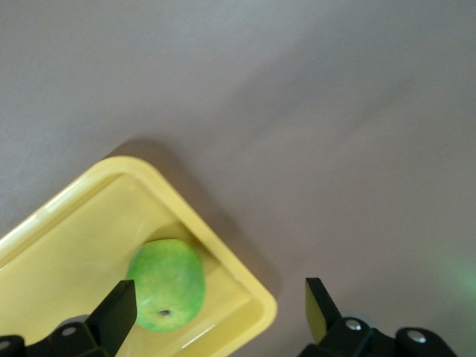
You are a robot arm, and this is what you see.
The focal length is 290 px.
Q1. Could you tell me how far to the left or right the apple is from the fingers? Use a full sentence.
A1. The left-right offset of the apple with respect to the end effector is 5.3 centimeters to the left.

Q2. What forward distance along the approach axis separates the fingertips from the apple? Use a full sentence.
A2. Along the gripper's pointing direction, the apple lies ahead of the fingertips by 8.6 centimeters.

